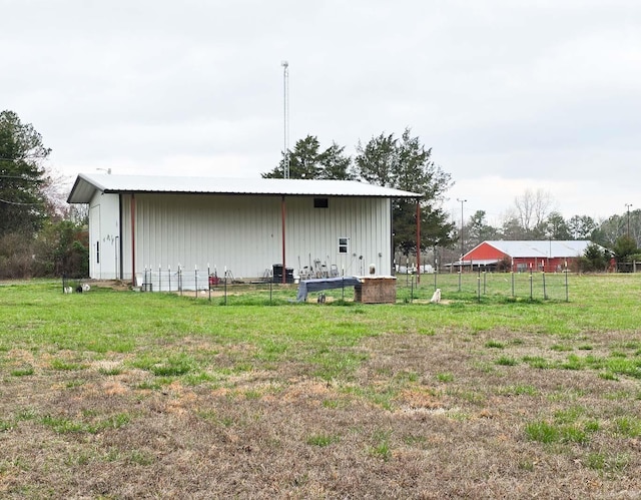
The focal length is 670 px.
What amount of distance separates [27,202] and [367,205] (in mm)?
24540

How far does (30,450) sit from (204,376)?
2.39m

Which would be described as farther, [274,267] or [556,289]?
[274,267]

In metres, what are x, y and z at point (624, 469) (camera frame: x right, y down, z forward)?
(1.73, 1.25, 3.79)

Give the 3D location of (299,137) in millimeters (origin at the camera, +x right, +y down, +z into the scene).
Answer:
(-1568, -8568, 50812)

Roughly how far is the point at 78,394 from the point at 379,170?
44903 millimetres

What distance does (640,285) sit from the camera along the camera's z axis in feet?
84.0

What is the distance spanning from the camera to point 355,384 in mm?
6137

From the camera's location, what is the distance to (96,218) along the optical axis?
94.6 feet

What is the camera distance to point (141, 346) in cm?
859

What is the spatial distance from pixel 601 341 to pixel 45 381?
7.01m

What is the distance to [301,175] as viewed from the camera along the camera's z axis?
49.6 metres

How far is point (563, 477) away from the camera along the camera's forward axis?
367 centimetres

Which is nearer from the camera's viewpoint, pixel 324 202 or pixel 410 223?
pixel 324 202

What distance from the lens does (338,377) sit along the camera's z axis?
6465mm

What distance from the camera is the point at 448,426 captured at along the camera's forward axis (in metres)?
4.66

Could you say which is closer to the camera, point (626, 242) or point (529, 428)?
point (529, 428)

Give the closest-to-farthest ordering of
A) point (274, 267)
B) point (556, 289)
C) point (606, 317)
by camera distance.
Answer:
point (606, 317) → point (556, 289) → point (274, 267)

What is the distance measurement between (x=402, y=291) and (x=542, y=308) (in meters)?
6.61

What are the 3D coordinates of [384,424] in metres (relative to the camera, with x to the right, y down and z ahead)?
(0.45, 1.23, 4.70)

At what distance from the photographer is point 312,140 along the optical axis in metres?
50.5

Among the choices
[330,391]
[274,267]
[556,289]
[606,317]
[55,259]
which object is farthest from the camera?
[55,259]

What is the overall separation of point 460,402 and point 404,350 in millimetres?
2912
